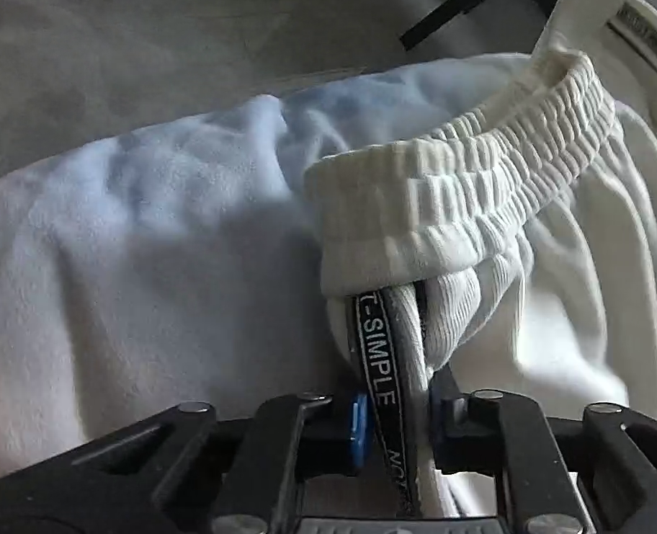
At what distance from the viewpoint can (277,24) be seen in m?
1.032

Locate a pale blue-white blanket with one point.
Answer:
(70, 260)

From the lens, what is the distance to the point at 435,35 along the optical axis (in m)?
1.297

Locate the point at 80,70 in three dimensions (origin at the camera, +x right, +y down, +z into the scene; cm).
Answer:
(-43.1, -32.2, 79.7)

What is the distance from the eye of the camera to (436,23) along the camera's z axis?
1125mm

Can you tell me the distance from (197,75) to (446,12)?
579 mm

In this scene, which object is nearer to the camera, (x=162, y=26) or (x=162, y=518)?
(x=162, y=518)

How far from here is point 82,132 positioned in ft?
2.563

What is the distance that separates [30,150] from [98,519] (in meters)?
0.825

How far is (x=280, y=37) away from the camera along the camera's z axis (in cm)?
103.0

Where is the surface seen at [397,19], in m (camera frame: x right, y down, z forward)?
(0.159, -0.618, 1.233)

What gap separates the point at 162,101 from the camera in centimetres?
86.8

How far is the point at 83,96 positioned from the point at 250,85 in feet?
1.057

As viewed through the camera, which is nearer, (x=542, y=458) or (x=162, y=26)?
(x=542, y=458)

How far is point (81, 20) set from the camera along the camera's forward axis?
31.93 inches

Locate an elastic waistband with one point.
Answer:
[466, 188]

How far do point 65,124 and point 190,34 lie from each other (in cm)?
30.3

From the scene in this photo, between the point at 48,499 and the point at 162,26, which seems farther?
the point at 162,26

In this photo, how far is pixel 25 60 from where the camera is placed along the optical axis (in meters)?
0.746
